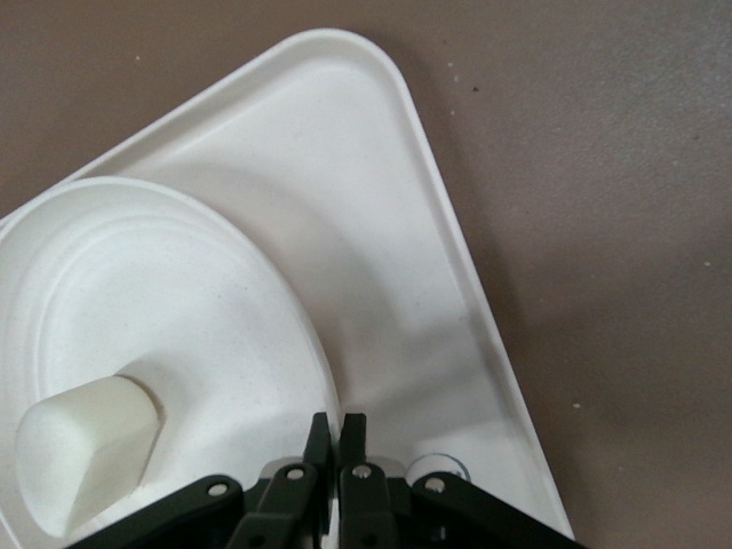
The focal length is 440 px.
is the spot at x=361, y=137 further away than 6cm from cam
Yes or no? yes
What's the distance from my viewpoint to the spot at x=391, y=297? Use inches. Maybe 6.3in.
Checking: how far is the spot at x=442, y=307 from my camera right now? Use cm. Roughly 15.5cm from the viewpoint.
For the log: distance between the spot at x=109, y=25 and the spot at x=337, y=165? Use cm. 12.3cm
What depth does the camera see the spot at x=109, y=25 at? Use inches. Estimated at 7.4in.
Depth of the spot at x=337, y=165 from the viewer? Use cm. Looks like 16.0cm.
